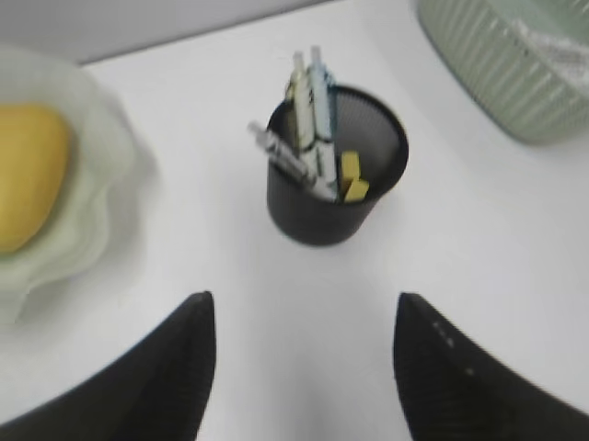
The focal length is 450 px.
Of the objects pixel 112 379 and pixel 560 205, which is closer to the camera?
pixel 112 379

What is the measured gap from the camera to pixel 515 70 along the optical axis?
0.331 m

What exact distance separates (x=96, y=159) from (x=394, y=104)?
240 millimetres

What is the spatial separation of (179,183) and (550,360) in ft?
0.975

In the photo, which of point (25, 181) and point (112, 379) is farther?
point (25, 181)

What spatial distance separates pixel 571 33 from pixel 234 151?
33.7cm

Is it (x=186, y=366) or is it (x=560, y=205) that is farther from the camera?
(x=560, y=205)

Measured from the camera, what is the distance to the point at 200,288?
320 mm

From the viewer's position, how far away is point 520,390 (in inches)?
2.95

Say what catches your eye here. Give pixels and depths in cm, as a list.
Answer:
- pen holder [336,165]: 32.7 cm

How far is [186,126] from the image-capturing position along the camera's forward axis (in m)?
0.362

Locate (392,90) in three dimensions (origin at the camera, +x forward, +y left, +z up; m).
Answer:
(0.391, -0.084, 0.098)

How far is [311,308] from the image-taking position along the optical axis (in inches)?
12.62

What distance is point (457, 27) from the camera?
368mm

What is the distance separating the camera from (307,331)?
12.41 inches

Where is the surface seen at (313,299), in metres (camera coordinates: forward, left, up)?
(0.323, -0.013, -0.068)

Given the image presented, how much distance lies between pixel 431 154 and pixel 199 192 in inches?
7.44

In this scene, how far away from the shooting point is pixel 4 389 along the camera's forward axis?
0.290m
